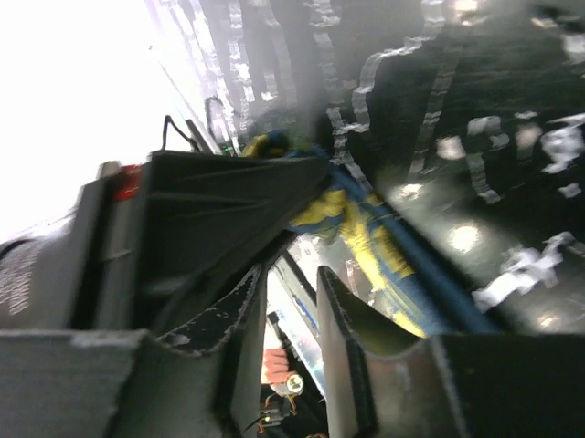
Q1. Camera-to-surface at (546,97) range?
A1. Approximately 6.7 cm

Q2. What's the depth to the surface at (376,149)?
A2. Approximately 13.0 cm

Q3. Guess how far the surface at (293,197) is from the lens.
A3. Approximately 15.2 cm

